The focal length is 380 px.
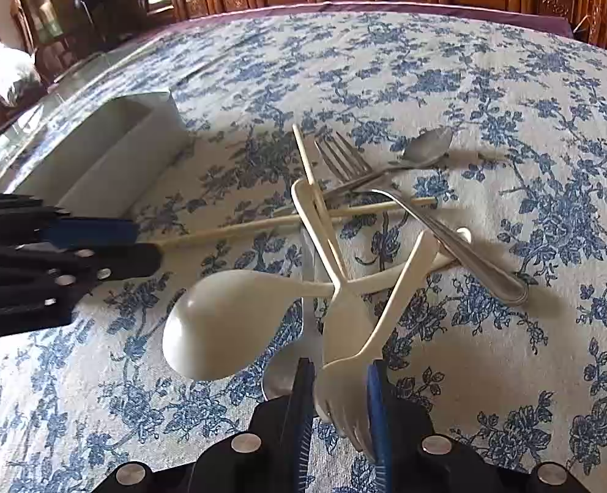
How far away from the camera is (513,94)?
1.025ft

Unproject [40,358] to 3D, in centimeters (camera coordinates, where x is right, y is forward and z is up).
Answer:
(-19.4, 21.6, -7.5)

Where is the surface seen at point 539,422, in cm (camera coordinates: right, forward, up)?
(10.5, 13.1, -7.8)

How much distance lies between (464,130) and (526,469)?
0.25 metres

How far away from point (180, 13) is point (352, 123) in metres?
1.64

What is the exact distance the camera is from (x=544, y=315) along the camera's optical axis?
165 mm

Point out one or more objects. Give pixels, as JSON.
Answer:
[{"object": "white plastic fork", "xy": [353, 387]}]

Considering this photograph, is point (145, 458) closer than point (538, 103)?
Yes

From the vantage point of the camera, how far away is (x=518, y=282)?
178 millimetres

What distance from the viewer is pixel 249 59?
0.48 meters

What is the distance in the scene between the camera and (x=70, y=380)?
199 mm

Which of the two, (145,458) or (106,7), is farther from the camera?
(106,7)

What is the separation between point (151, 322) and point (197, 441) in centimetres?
8.3

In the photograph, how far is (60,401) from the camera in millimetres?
189

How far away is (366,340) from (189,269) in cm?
12.5

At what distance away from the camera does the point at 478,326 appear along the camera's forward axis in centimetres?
17.1

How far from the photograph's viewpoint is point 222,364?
0.15m

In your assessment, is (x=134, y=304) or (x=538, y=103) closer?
(x=134, y=304)
